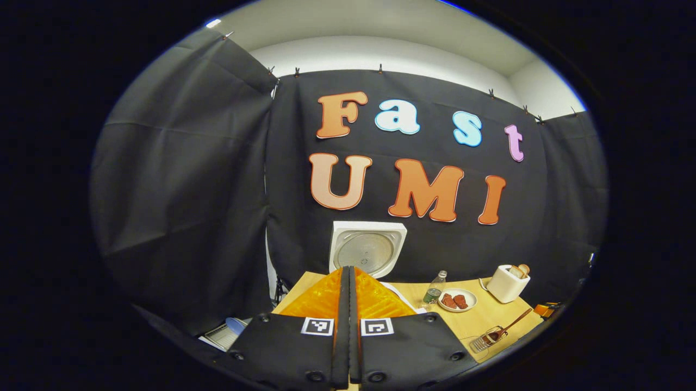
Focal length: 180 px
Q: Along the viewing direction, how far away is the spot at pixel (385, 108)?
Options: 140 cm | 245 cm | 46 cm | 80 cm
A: 80 cm
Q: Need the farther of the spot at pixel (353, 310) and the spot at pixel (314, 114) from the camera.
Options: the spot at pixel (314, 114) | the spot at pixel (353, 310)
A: the spot at pixel (314, 114)
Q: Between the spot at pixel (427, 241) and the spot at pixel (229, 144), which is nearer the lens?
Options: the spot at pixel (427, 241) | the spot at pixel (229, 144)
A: the spot at pixel (229, 144)
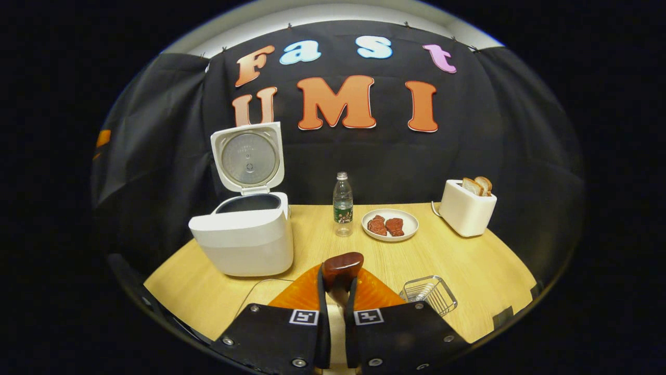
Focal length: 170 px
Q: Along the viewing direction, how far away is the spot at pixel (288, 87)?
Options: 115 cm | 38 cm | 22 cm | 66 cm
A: 66 cm
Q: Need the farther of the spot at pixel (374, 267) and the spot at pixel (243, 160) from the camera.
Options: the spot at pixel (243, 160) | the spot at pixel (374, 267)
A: the spot at pixel (243, 160)
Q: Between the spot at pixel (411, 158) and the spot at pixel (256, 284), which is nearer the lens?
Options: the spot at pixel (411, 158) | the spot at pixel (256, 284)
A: the spot at pixel (256, 284)
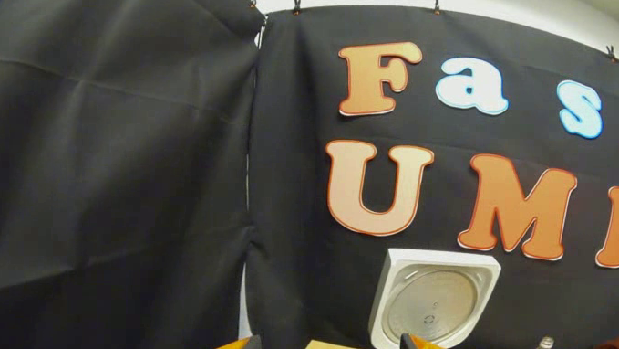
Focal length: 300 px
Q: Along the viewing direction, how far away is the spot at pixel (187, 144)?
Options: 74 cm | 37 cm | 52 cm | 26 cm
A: 74 cm
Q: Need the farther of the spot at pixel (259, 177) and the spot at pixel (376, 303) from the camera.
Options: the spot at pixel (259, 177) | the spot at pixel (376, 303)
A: the spot at pixel (259, 177)
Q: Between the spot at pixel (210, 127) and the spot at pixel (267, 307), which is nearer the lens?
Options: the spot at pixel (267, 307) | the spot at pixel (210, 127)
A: the spot at pixel (210, 127)
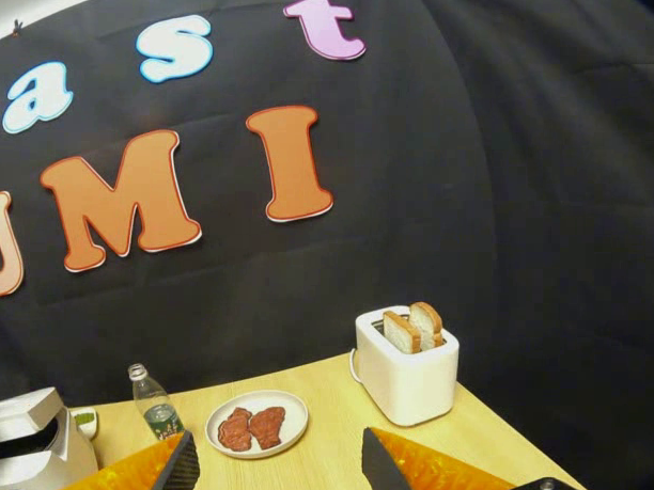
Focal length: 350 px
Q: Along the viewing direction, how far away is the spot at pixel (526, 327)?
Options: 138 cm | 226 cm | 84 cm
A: 84 cm
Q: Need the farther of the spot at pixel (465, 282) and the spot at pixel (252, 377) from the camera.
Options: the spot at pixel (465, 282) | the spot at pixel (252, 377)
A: the spot at pixel (465, 282)
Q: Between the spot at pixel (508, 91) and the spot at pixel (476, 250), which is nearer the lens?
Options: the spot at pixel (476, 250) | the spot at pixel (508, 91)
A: the spot at pixel (508, 91)
